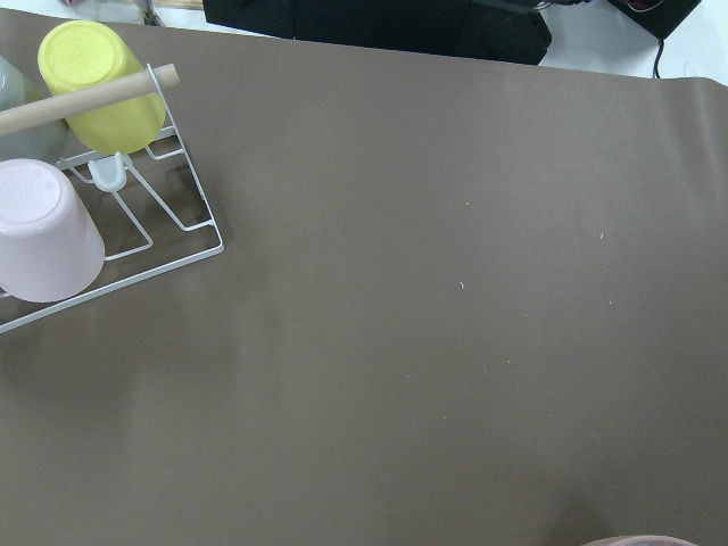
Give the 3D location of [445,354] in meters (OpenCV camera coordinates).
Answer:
(0.075, 0.073, 0.494)

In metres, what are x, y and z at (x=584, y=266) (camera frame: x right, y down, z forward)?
(0.224, -0.010, 0.540)

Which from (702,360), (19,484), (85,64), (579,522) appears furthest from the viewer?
(702,360)

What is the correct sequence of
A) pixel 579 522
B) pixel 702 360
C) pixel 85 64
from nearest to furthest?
pixel 85 64 < pixel 579 522 < pixel 702 360

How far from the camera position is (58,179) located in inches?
12.98

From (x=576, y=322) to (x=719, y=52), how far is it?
567 mm

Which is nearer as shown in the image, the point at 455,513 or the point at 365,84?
the point at 455,513

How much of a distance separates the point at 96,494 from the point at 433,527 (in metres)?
0.278

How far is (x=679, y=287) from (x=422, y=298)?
0.906 ft

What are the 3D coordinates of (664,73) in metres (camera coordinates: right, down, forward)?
(0.434, -0.293, 0.761)

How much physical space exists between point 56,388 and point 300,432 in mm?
206

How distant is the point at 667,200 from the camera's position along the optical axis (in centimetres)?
57.7

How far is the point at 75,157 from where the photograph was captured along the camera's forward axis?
18.98 inches

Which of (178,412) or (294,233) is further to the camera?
(294,233)

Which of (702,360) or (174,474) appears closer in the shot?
(174,474)

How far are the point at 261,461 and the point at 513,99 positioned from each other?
45.3 cm

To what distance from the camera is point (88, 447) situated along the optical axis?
429 mm

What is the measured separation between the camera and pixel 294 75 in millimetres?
552

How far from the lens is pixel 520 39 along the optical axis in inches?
23.31

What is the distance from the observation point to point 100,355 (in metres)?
0.450

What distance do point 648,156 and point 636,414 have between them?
285mm

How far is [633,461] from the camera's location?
19.38 inches

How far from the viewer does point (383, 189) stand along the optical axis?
1.743ft
